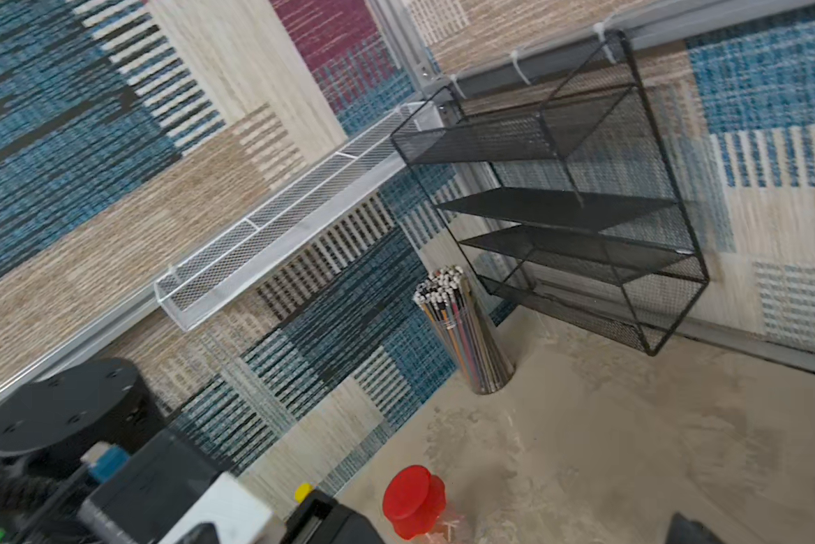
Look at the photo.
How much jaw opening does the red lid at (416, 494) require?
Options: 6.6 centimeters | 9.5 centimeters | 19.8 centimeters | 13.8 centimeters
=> 6.6 centimeters
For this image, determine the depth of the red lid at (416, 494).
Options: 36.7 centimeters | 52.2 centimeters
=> 52.2 centimeters
